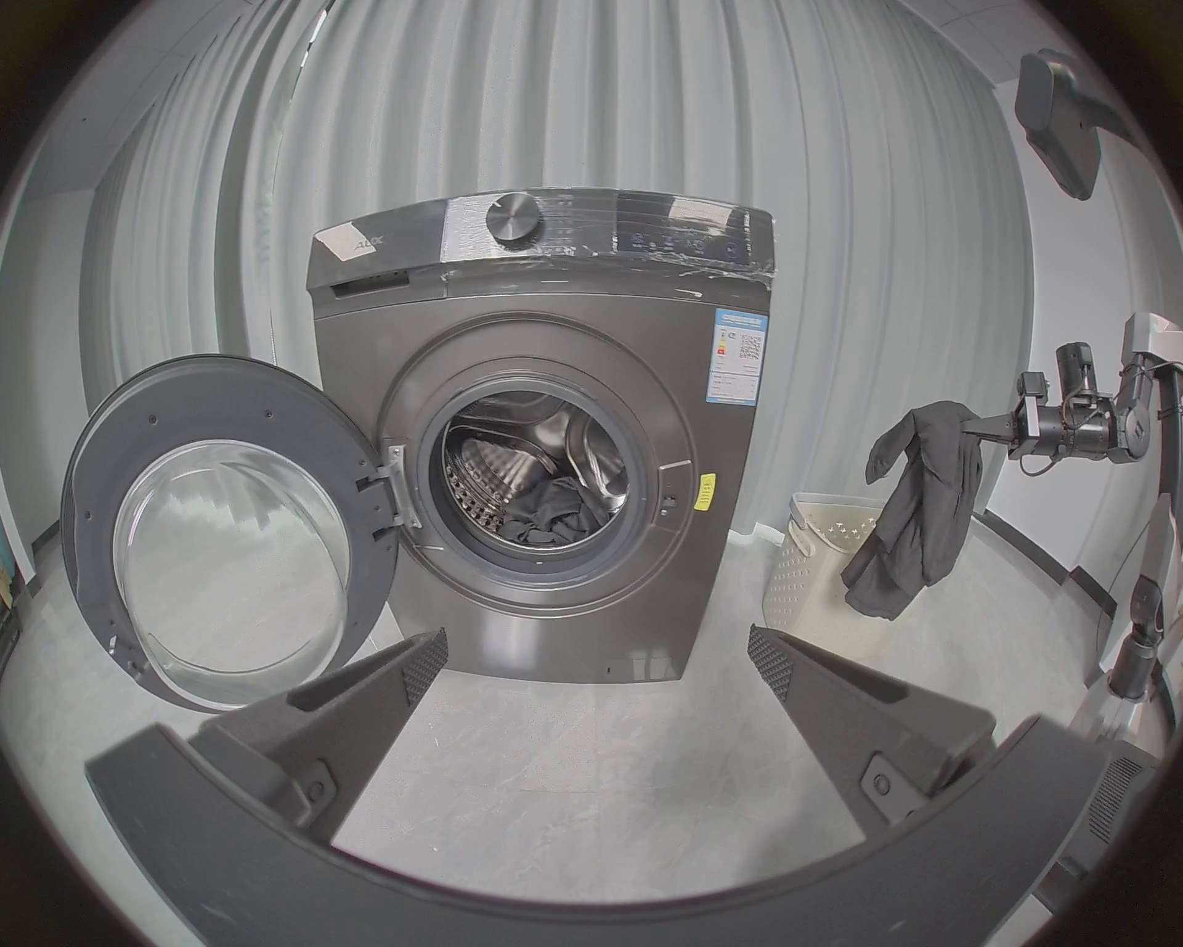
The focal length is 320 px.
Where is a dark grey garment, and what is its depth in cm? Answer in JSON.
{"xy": [561, 511], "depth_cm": 56.7}
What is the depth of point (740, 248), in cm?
29.2
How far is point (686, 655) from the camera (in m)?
0.570
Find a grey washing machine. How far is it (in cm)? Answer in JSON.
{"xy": [515, 462], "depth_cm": 73.5}
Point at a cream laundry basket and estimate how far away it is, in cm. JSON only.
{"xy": [807, 606], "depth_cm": 57.7}
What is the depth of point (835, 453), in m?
1.023
